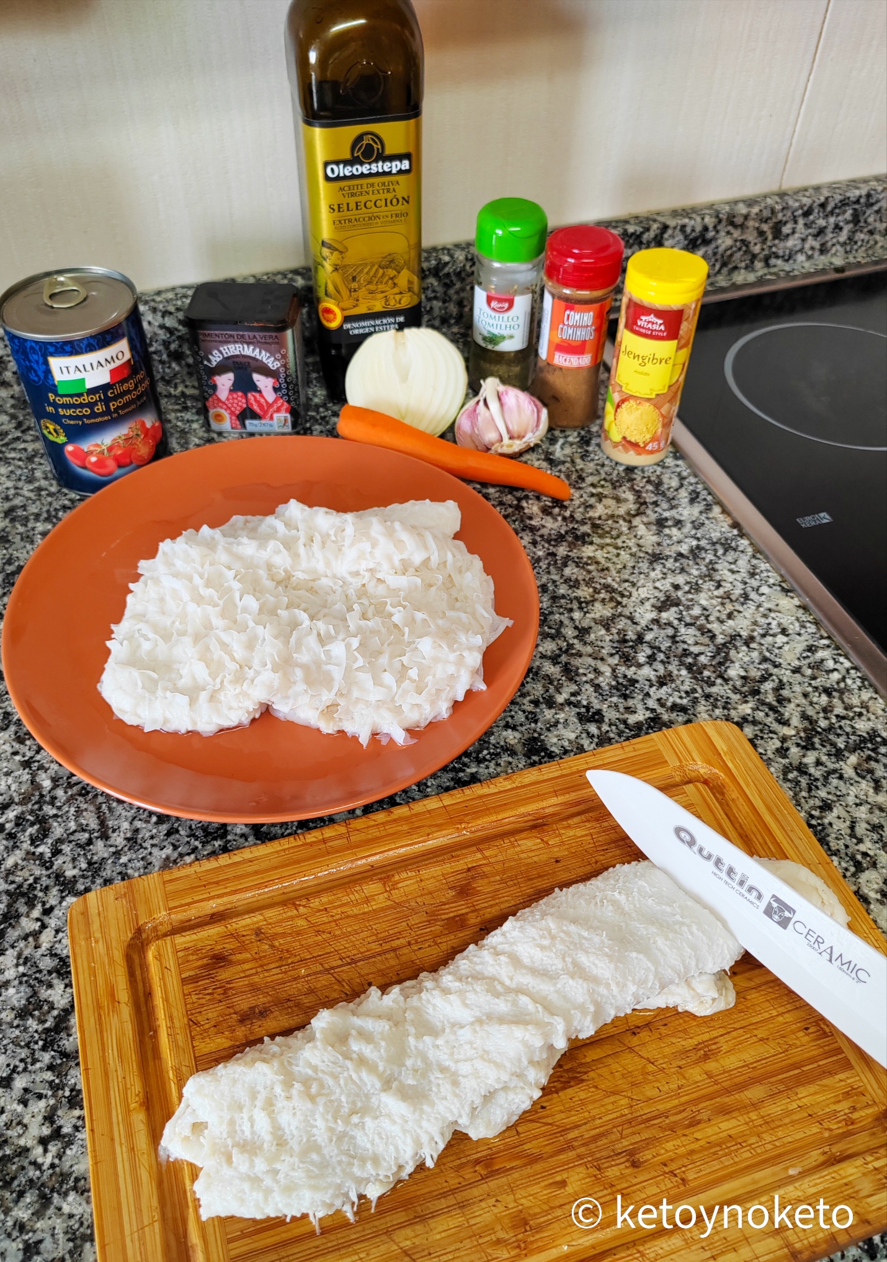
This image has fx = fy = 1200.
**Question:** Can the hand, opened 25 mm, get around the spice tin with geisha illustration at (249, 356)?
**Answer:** No

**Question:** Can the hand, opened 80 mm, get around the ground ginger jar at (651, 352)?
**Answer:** Yes

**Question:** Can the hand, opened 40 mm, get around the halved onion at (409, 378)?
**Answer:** No

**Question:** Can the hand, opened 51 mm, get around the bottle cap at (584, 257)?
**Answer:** Yes

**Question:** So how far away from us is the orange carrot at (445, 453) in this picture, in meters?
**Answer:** 0.661

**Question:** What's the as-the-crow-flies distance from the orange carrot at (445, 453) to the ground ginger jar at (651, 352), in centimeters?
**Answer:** 12.3

